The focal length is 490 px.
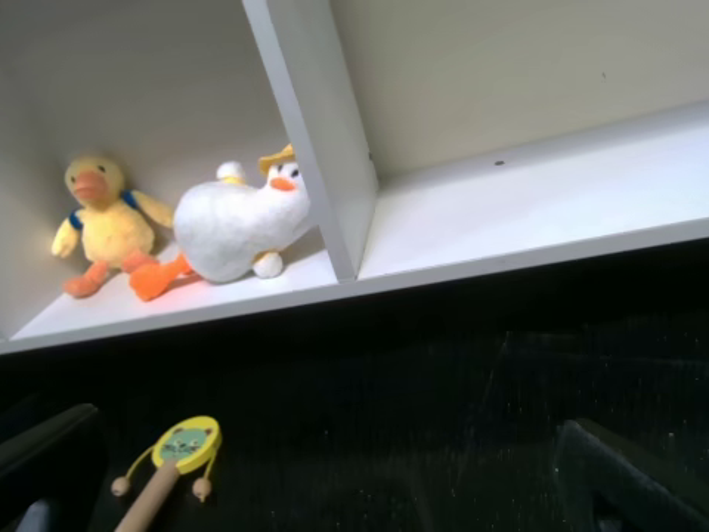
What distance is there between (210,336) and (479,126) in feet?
1.11

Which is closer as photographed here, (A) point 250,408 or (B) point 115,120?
(A) point 250,408

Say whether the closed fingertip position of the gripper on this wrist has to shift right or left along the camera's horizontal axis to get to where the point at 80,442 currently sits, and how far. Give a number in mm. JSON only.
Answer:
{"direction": "left", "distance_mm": 45}

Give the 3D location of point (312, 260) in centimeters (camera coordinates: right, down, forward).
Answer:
(-3.1, -0.4, 35.7)

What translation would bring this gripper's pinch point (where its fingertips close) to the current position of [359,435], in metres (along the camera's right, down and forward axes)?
(0.007, 0.082, 0.225)

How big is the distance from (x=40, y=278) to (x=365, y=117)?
340 mm

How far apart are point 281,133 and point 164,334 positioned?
0.26 meters

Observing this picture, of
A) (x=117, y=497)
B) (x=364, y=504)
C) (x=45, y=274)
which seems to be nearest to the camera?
(x=364, y=504)

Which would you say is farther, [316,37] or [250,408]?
[250,408]

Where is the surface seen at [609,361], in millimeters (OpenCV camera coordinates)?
(166, 62, 320)

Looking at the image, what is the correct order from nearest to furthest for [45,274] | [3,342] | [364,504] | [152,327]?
[364,504] < [152,327] < [3,342] < [45,274]

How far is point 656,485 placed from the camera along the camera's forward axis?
0.08 metres

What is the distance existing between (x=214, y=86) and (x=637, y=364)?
1.307 ft

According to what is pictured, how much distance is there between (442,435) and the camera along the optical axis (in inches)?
12.03

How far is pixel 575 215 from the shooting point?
314mm

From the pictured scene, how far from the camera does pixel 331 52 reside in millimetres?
381

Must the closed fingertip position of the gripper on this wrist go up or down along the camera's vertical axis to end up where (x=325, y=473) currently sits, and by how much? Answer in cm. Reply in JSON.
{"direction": "down", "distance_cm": 10.0}

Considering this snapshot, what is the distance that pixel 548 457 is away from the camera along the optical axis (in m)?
0.27

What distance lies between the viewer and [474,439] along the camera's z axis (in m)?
0.29

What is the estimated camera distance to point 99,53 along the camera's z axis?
1.408ft

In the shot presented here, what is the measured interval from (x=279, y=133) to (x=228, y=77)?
66 millimetres

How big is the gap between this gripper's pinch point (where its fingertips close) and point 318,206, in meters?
0.21

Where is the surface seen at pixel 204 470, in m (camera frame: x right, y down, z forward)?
(-0.105, 0.143, 0.331)

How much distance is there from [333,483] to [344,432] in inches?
1.62

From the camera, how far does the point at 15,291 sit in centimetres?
41.2

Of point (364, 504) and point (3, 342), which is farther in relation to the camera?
point (3, 342)

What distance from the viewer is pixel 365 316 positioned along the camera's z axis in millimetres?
446
